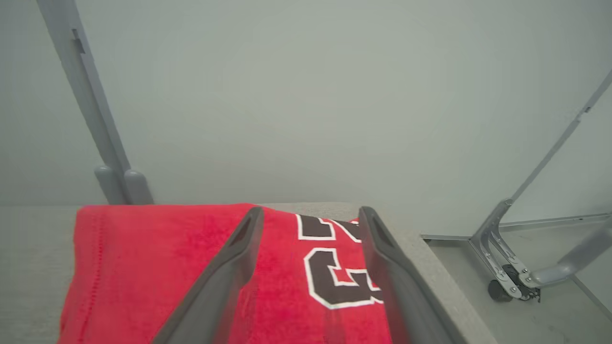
Prompt: Find the depth of the spot at (302,22). In mm, please. Answer in JSON.
Response: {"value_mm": 371}

Prompt: Give the depth of the spot at (515,123) relative to the camera. In mm, please. Answer in JSON.
Response: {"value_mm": 514}

Prompt: The spot at (402,114) and the spot at (302,22): distance (mm)? Answer in JSON.
Response: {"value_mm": 262}

